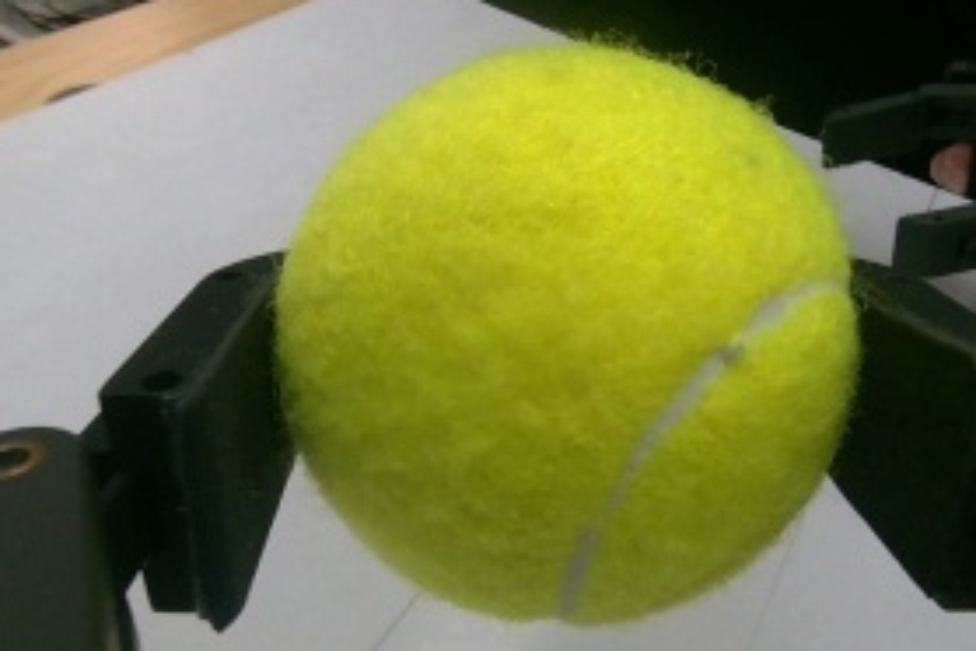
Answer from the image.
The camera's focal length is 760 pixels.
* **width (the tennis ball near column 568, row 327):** 53 millimeters
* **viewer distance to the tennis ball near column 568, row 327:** 58 millimeters
